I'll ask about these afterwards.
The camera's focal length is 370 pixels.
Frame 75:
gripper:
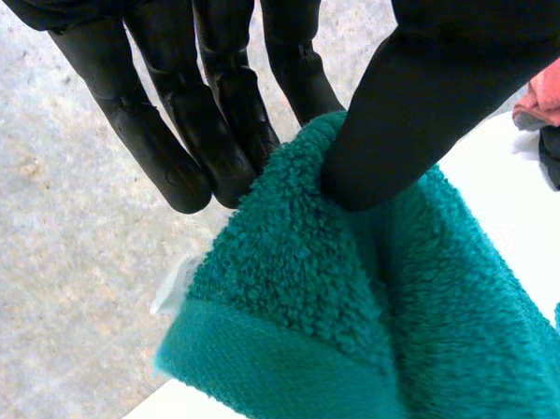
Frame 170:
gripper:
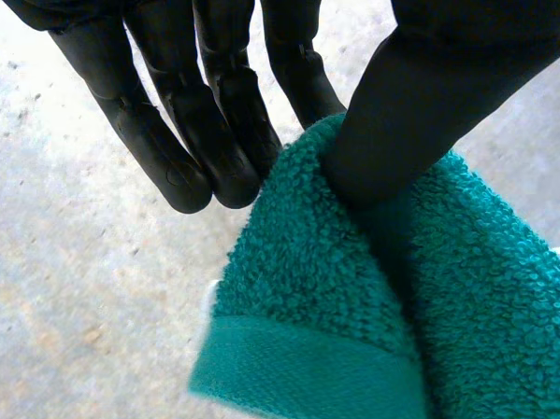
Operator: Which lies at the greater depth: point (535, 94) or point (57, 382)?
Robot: Looks like point (535, 94).
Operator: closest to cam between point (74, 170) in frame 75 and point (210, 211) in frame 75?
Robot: Looks like point (74, 170) in frame 75.
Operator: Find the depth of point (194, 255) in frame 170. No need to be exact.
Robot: Depth: 612 millimetres.
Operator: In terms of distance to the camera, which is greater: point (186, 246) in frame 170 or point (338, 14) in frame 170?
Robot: I'd go with point (338, 14) in frame 170.
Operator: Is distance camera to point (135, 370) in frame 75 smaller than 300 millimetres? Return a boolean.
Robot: False
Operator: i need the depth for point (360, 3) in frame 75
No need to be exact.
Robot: 701 millimetres, roughly.
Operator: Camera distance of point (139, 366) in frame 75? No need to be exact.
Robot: The camera is 613 millimetres from point (139, 366) in frame 75.
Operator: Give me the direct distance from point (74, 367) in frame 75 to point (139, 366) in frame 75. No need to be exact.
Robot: Close to 98 millimetres.
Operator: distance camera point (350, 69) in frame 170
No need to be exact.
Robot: Close to 736 millimetres.
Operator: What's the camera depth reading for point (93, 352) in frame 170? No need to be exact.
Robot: Its depth is about 546 millimetres.
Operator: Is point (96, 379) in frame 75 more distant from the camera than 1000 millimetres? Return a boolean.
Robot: False
